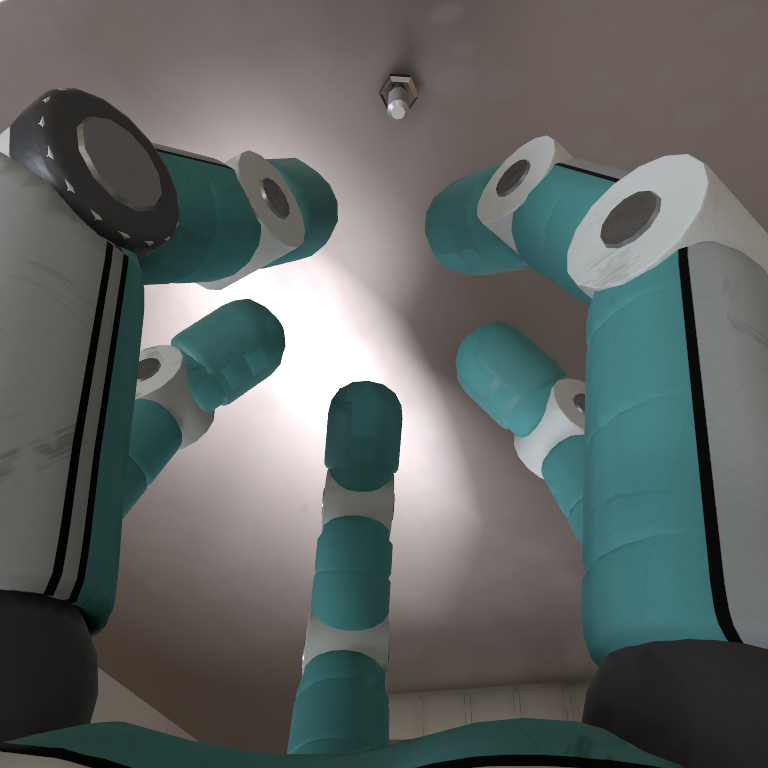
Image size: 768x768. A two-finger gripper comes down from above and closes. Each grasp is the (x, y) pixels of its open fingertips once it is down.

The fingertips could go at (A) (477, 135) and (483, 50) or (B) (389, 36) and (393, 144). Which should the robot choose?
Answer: B

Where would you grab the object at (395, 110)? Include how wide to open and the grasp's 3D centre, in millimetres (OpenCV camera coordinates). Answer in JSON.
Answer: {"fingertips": [[398, 133], [401, 48]], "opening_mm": 31, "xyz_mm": [6, -109, 248]}

